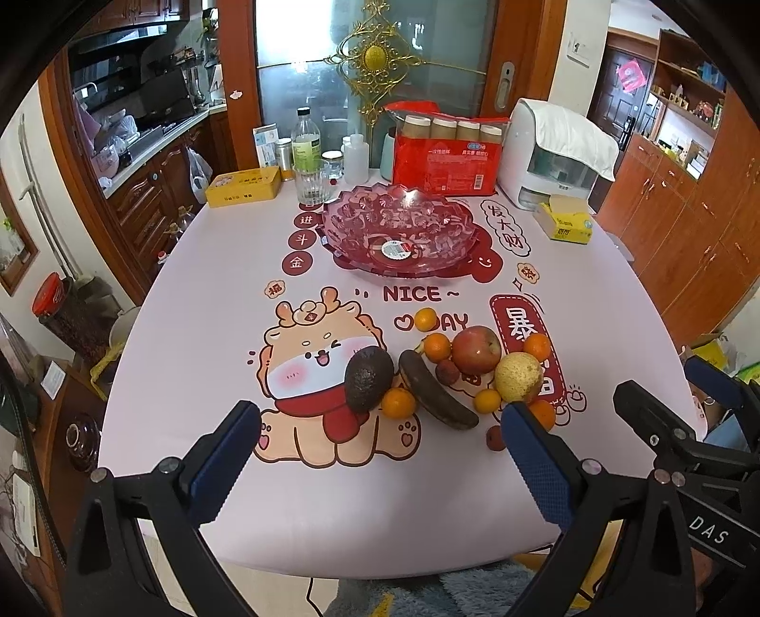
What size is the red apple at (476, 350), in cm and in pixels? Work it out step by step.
Real size ~ 6.3 cm
Opposite edges: (476, 325), (476, 375)
Size in pixels = 375 - 325 = 50 px
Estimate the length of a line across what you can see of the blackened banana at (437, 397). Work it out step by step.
Real size ~ 12.0 cm
Opposite edges: (399, 357), (467, 429)
Size in pixels = sqrt((467 - 399)**2 + (429 - 357)**2) = 99 px
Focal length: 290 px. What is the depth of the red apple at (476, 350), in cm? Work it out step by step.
Distance from the camera = focal length * real size / size in pixels = 290 * 6.3 / 50 = 36.5 cm
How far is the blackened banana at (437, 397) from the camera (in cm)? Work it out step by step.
Distance from the camera = focal length * real size / size in pixels = 290 * 12.0 / 99 = 35.2 cm
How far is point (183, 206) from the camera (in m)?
1.39
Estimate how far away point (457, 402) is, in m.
0.33
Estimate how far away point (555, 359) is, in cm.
39.9
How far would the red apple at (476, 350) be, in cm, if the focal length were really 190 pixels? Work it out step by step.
Distance from the camera = focal length * real size / size in pixels = 190 * 6.3 / 50 = 23.9 cm
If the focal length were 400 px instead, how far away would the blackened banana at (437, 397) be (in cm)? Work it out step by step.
Distance from the camera = focal length * real size / size in pixels = 400 * 12.0 / 99 = 48.5 cm
